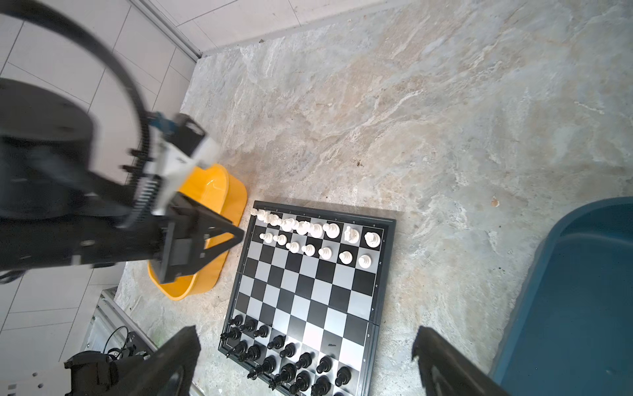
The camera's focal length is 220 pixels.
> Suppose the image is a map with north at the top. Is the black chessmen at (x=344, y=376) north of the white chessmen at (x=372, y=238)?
no
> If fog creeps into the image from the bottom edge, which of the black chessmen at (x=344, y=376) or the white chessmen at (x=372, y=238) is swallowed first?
the black chessmen
